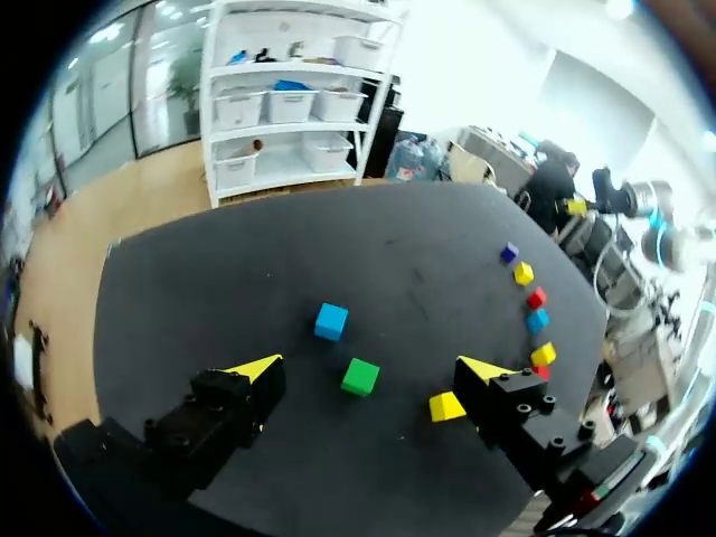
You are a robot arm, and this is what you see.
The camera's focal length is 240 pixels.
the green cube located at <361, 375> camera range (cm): 22.3
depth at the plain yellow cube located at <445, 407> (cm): 21.5
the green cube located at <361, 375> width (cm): 3.1
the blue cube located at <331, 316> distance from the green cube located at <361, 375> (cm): 7.4
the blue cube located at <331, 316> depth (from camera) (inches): 10.2
